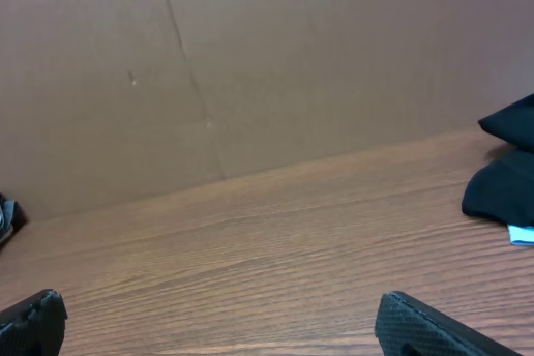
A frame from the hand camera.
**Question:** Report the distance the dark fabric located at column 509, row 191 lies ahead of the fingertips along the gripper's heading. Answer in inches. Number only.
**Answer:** 9.6

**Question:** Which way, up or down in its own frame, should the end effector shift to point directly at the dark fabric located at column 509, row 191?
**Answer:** down

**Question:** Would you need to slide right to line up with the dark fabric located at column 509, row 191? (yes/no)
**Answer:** Yes.

